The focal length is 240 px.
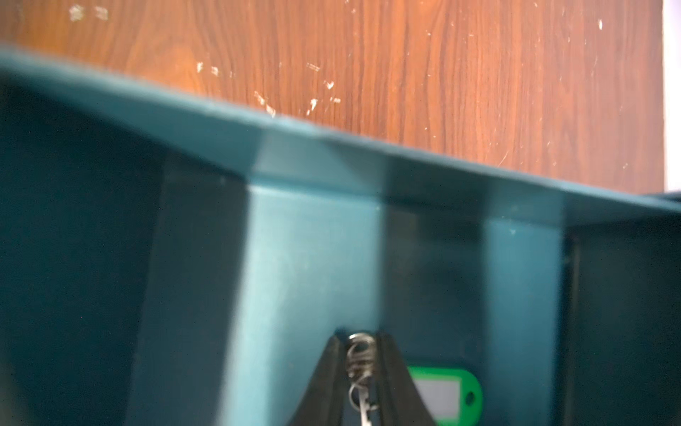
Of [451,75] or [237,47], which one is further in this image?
[451,75]

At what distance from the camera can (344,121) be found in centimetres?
19.2

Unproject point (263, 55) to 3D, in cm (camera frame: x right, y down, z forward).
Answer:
(-6.0, -10.6, 17.1)

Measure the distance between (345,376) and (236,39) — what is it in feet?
0.65

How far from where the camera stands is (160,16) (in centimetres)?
14.9

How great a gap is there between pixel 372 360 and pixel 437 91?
0.23 meters

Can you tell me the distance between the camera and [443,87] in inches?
9.10

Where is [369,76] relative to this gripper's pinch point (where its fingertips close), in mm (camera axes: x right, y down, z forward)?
(14, -160, 108)

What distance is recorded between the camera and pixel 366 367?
0.07 meters

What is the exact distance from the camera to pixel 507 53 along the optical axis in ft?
0.89

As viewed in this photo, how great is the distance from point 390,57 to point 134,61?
185 mm

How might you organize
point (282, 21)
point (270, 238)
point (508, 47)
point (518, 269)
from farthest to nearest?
point (508, 47)
point (282, 21)
point (518, 269)
point (270, 238)

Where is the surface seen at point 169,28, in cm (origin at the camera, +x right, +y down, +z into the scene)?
(-11.3, -10.9, 15.0)

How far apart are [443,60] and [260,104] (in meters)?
0.18

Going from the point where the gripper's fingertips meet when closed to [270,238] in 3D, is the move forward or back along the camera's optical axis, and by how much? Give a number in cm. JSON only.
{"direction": "forward", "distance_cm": 2.6}

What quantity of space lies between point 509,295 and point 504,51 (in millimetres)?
261

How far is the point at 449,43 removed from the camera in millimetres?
238

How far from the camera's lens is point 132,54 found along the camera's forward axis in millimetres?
142

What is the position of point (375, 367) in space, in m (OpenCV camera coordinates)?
(0.009, 0.048, 0.079)

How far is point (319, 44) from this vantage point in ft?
0.61

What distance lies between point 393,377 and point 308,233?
0.239 feet

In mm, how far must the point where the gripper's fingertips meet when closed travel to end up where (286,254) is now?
56

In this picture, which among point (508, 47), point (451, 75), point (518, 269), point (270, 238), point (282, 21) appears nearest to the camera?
point (270, 238)

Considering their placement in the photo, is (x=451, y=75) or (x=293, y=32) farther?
(x=451, y=75)

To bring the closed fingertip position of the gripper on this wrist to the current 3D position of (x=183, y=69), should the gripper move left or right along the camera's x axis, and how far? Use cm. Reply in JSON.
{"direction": "left", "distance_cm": 11.0}

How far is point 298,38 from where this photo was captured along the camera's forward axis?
181 millimetres
